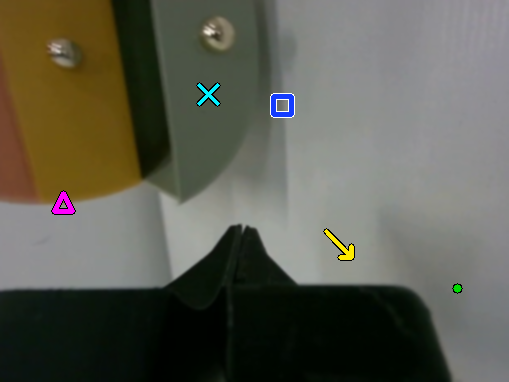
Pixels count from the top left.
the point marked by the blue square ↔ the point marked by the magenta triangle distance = 20 centimetres
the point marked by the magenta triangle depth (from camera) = 26 centimetres
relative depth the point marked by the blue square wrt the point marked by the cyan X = 3 centimetres
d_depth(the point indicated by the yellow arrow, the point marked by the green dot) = 6 centimetres
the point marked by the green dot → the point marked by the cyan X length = 19 centimetres
